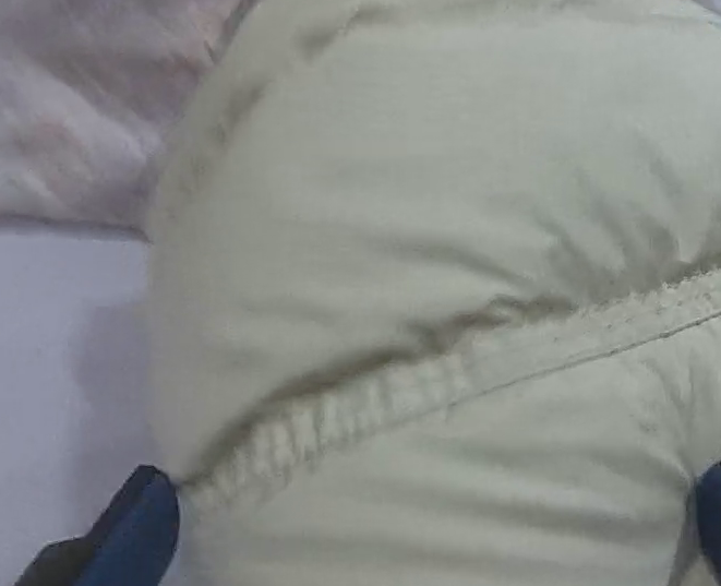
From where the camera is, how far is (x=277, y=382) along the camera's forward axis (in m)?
0.114

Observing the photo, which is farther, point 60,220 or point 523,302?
point 60,220

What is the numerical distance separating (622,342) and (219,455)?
75 millimetres

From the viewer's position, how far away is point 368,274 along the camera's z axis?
0.113 metres

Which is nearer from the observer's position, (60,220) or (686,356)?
(686,356)

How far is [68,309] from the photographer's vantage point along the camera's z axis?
0.234 m

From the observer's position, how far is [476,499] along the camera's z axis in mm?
101

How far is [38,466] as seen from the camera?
0.631 feet

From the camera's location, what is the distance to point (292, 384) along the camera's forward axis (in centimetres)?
11.3

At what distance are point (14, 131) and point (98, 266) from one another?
65 millimetres

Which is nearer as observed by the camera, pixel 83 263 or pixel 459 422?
pixel 459 422

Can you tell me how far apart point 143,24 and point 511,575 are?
0.218 m

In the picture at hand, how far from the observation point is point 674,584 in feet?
0.332

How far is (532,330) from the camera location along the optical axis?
0.366ft

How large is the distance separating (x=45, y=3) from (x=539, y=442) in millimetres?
228

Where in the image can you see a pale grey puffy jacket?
[497, 192]

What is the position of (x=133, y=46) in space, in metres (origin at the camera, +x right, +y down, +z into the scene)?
(-0.086, -0.091, 0.228)

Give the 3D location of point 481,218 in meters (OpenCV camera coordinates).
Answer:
(0.020, -0.013, 0.112)
